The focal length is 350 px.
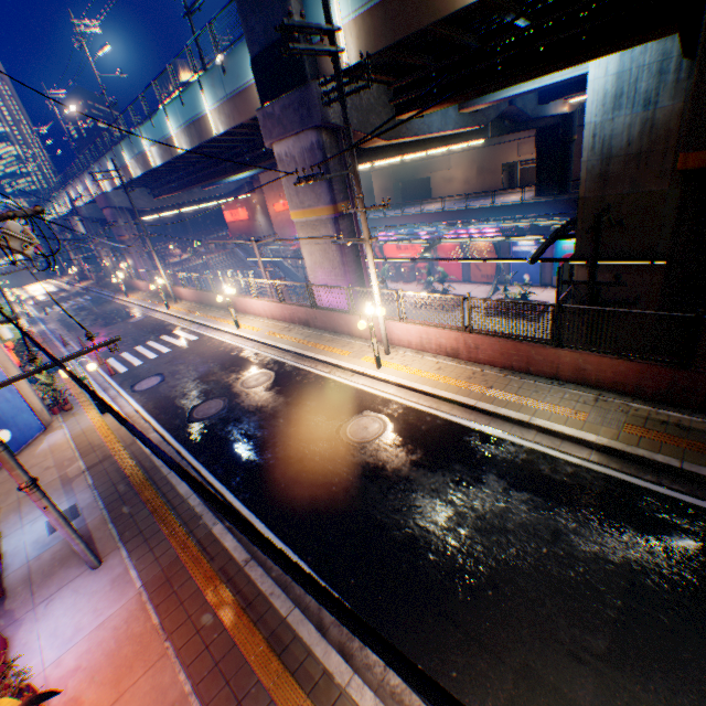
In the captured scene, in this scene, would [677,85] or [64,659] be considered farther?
[677,85]

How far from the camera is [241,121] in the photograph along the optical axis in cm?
1723

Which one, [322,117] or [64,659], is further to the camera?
[322,117]

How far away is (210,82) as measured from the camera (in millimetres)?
17406

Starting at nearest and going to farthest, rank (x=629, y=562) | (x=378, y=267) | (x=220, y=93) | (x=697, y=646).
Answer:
1. (x=697, y=646)
2. (x=629, y=562)
3. (x=220, y=93)
4. (x=378, y=267)

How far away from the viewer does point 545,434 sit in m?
8.34

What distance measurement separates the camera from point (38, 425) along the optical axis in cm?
1270

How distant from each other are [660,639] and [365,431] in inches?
255

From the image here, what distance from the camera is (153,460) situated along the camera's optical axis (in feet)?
33.3

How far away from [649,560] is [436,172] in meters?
58.8

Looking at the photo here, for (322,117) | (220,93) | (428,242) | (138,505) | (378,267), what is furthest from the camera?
(378,267)

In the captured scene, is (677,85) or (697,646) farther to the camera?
(677,85)

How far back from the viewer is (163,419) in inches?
492

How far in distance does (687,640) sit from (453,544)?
124 inches

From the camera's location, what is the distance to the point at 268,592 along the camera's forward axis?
614 cm

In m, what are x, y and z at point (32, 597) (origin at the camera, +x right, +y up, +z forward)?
(-6.35, -4.84, 6.99)

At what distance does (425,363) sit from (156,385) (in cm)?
1145

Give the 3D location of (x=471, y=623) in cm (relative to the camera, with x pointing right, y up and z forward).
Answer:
(179, -409, 533)

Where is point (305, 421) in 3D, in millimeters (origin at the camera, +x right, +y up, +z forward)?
(-1456, -2092, 10711)

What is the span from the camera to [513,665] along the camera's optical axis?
481cm

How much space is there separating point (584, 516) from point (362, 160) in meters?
16.0

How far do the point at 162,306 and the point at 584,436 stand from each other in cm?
2861

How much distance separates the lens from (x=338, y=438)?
9.73 metres
